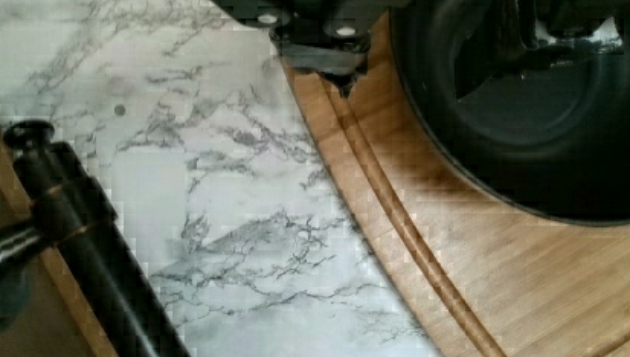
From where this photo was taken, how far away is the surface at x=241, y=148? Looks like 26.4cm.
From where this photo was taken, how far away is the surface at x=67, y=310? Looks like 24.1cm.
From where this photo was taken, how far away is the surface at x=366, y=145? Looks like 25.0cm.
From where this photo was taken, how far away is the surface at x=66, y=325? Looks like 23.5cm.
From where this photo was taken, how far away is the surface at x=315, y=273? Looks like 26.3cm.
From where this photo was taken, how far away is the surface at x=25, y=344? Looks like 19.9cm.
